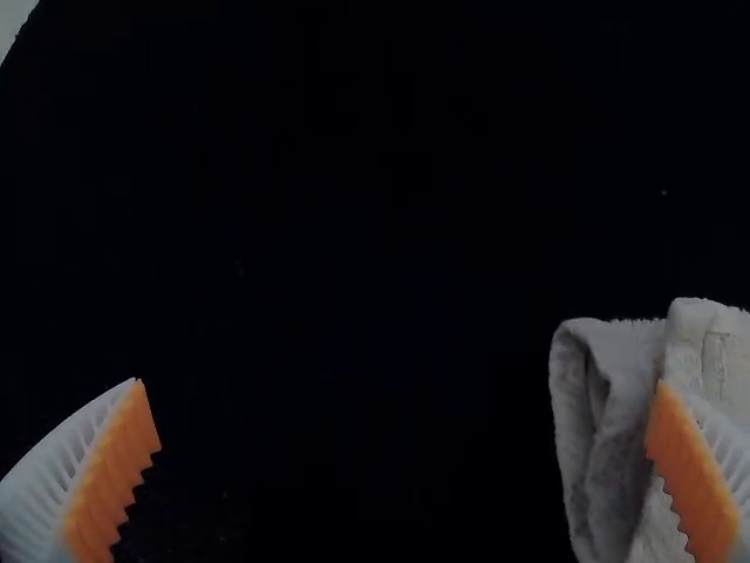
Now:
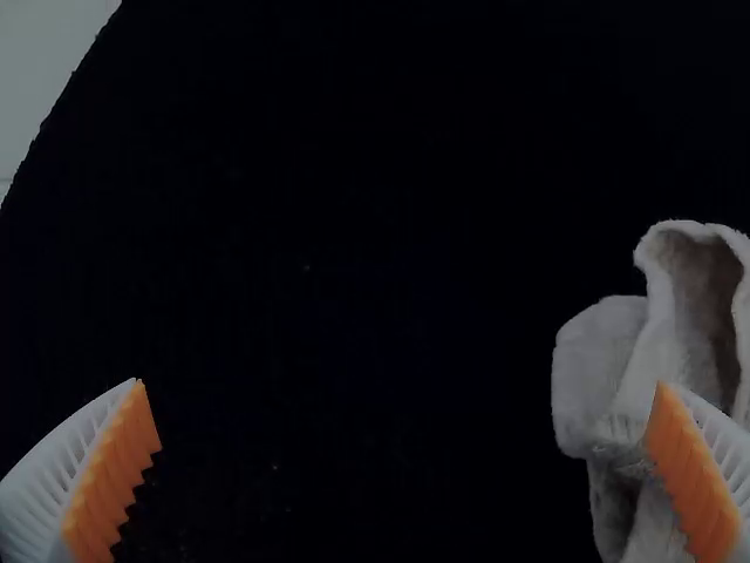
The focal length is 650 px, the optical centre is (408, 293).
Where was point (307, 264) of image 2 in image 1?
[244, 276]
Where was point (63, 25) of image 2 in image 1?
out of view
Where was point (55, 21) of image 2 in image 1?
out of view
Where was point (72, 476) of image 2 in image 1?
on the gripper
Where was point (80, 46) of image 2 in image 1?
out of view
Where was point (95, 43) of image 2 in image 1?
[15, 45]
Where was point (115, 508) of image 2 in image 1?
on the gripper
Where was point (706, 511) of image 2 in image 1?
on the gripper
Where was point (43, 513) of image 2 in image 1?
on the gripper
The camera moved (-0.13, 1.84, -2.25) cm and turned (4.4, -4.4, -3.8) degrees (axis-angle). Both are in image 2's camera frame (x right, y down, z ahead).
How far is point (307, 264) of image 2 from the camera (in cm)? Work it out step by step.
Match in image 1: (244, 276)
Lens distortion: small
Without the rotation = (244, 276) rotated by (-4.4, 4.4, 3.8) degrees = (296, 317)
Shift in y = 317 - 264 = 53 px
Pixels from centre = 317 - 293 = 24 px
Depth = (focal length * move down - pixels from centre * move ahead) / shift = (650 * 1.84 - 24 * (-2.25)) / 53 = (1196 - (-54)) / 53 = 1250 / 53 = 23.6 cm
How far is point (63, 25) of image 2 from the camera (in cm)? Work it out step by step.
Match in image 1: out of view, so can't triangulate
Depth ≈ 32.0 cm
